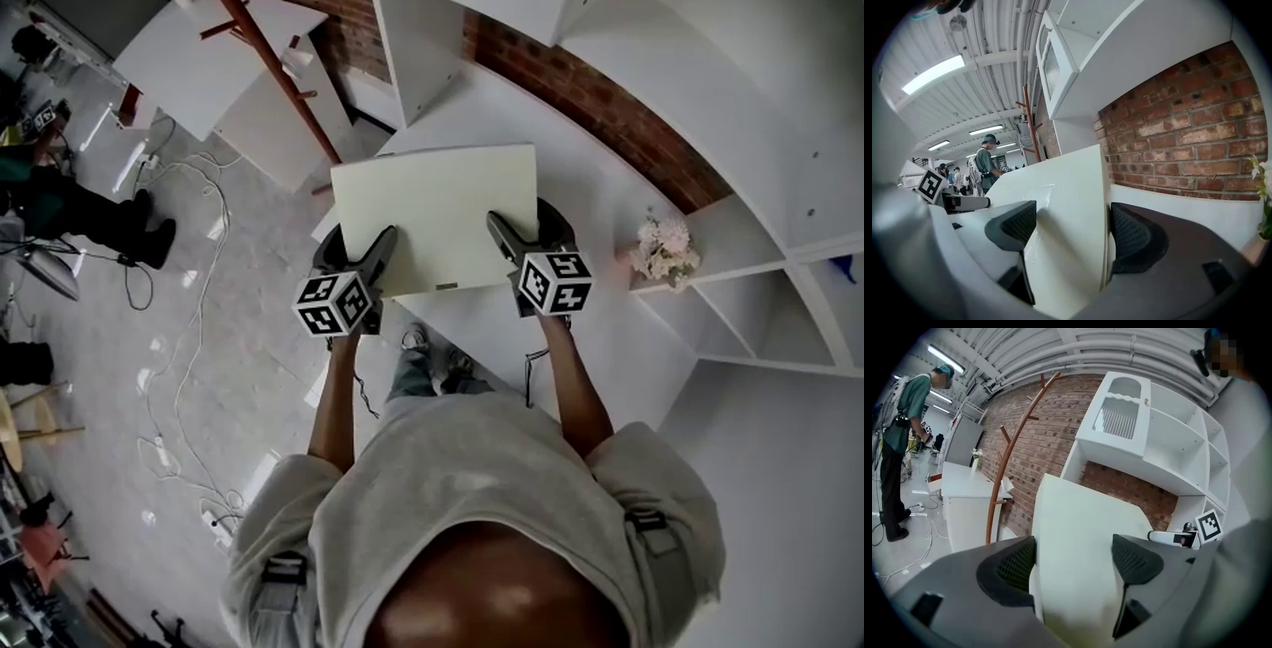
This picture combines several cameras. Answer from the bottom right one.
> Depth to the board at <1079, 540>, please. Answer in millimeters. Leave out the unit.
87
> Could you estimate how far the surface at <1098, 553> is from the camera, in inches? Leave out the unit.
3.3
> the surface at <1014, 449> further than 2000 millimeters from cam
No.
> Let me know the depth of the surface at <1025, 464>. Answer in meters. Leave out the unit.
0.865
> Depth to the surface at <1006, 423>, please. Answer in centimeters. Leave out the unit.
106.0
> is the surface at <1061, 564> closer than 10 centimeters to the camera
Yes.
